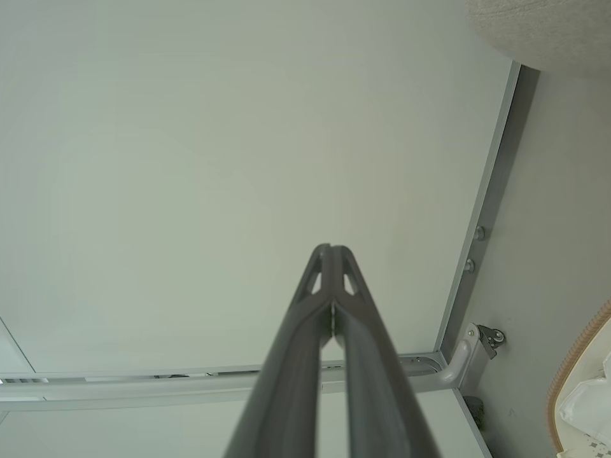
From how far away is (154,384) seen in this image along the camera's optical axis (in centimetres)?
78.4

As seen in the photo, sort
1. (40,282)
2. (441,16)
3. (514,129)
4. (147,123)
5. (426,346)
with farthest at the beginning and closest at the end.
(426,346) > (40,282) > (514,129) > (147,123) > (441,16)

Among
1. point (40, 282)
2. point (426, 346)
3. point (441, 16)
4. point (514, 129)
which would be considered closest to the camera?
point (441, 16)

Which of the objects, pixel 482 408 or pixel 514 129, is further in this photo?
pixel 482 408

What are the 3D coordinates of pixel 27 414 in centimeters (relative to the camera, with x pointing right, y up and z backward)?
(-65.3, -43.6, -72.4)

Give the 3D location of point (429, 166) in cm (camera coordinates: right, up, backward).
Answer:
(26.6, 13.2, -65.0)

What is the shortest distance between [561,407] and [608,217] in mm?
297

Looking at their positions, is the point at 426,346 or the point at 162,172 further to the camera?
the point at 426,346

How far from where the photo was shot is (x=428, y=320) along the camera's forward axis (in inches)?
33.93

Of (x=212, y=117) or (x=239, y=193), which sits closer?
(x=212, y=117)

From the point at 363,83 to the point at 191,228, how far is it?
46.6 centimetres

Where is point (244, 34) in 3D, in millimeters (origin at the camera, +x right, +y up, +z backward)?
(-106, 336, -535)

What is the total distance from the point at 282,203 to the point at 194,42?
0.336m

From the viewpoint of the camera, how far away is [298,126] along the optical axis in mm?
609

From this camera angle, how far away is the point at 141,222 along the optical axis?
2.229 feet

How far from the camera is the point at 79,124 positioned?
583mm

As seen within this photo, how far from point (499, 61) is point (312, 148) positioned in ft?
1.270

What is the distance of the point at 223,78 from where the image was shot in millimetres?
566

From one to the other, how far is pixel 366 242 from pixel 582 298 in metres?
0.416

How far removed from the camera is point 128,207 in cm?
66.2

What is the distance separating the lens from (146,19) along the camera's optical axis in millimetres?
518

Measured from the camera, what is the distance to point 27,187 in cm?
63.0

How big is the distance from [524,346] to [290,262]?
0.551 metres
